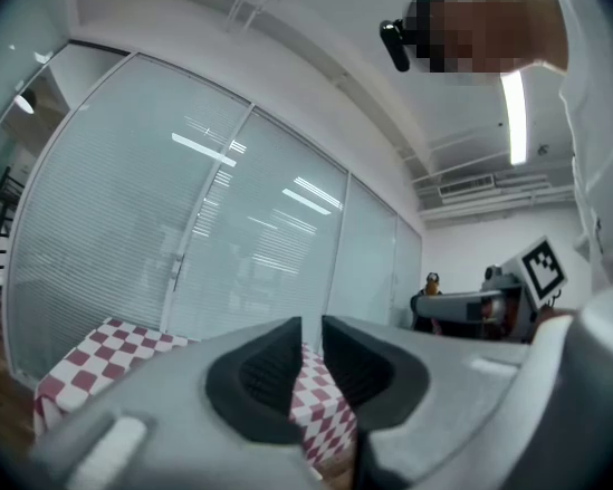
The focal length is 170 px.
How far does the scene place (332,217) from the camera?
1660 mm

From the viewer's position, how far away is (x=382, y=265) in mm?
2195

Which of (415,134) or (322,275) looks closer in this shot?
(322,275)

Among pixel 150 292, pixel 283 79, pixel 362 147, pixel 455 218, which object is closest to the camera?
pixel 150 292

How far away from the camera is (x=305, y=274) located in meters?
1.440

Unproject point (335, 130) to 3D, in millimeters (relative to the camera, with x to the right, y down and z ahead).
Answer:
(356, -1384, 1764)

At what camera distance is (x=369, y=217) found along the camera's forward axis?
2039 mm

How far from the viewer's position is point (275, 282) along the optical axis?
4.166ft

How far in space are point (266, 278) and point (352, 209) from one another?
122.2 centimetres

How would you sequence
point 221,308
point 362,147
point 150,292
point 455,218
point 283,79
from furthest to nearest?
1. point 455,218
2. point 362,147
3. point 283,79
4. point 221,308
5. point 150,292

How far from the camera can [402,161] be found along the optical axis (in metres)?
2.846

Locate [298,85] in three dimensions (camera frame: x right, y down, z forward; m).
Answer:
(-0.082, -1.821, 1.462)

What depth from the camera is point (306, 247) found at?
146.3 cm

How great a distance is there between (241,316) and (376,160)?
261.1 cm

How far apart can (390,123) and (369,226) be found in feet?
6.138

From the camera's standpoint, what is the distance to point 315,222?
1531 mm

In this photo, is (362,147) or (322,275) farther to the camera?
(362,147)

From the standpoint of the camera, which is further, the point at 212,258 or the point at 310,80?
the point at 310,80

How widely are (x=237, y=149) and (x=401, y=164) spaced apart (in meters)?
3.028

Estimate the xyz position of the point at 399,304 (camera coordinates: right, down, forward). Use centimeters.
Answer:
(151.7, 98.3, 251.4)

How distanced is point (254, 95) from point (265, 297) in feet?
5.791

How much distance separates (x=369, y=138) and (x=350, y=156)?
71.7cm

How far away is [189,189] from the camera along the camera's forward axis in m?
0.911
